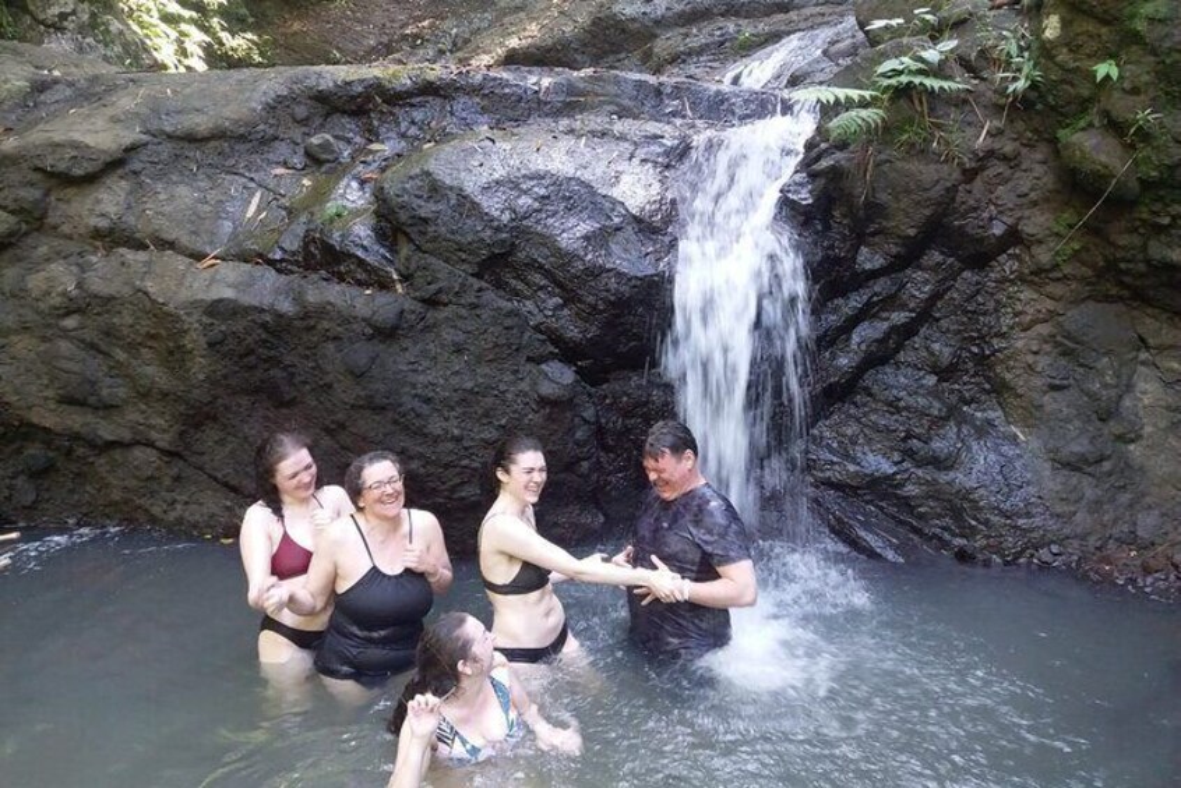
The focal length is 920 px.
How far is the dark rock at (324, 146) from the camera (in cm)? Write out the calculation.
Edge pixels: (303, 149), (345, 149)
Physical span ≈ 30.5 cm
Apparent span = 345 - 303 = 42 px
Distance = focal length * physical span / apparent span = 920 * 30.5 / 42 = 668.1 cm
